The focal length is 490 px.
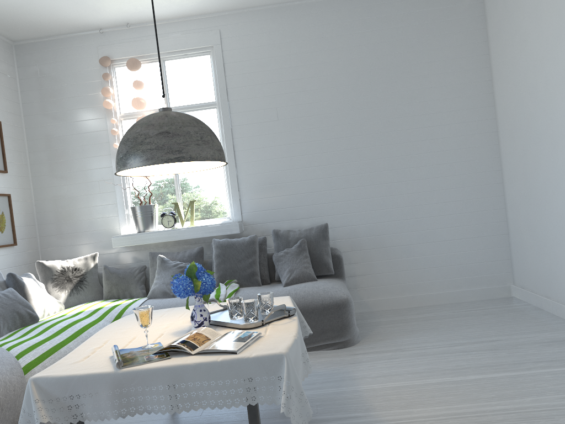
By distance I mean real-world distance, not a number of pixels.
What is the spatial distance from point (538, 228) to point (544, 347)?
1.49 metres

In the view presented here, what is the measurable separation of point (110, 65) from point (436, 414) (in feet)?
17.0

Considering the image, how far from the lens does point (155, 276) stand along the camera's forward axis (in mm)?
5214

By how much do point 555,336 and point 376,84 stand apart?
128 inches

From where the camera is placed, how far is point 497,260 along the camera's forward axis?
566 cm

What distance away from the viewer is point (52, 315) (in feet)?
15.6

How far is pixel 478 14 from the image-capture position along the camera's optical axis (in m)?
5.59

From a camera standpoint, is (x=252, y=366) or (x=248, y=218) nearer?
(x=252, y=366)

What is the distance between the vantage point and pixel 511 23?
494 cm

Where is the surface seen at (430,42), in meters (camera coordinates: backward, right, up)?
(-5.63, 1.70, 2.05)

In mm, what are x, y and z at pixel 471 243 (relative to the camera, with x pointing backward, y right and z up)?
(-5672, 2191, -258)

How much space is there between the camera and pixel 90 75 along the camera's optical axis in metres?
5.87

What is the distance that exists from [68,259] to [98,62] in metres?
2.40

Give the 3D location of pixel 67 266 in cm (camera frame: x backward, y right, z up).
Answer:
(-533, -235, -50)

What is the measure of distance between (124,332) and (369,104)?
4004 mm

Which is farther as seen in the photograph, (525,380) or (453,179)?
(453,179)

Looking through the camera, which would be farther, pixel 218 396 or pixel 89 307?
pixel 89 307

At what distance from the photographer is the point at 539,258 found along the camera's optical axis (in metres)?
4.91

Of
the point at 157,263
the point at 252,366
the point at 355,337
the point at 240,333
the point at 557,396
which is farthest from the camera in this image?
the point at 157,263

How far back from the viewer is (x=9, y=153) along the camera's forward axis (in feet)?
18.3

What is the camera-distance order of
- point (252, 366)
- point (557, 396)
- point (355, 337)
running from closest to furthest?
point (252, 366) → point (557, 396) → point (355, 337)

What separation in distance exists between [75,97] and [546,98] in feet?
16.7

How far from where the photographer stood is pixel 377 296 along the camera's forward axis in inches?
226
